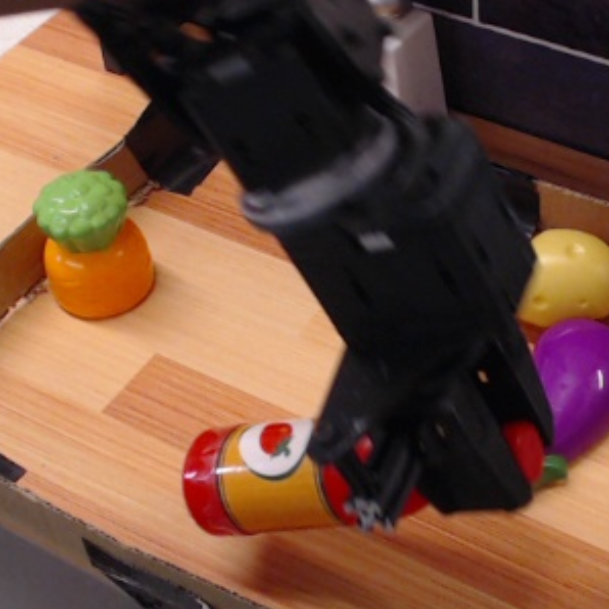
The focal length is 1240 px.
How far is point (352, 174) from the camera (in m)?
0.276
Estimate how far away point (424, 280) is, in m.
0.283
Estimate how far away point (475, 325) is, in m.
0.288
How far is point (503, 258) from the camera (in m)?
0.289
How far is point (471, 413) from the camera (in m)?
0.309
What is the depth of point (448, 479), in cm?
33.2
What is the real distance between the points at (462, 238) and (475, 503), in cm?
9.3
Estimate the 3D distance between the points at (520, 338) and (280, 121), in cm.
9.9
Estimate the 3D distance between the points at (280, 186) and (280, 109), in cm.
2.0
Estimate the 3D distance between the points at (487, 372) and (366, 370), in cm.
5.0
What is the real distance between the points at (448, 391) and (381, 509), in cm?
3.4
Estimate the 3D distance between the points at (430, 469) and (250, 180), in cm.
9.7
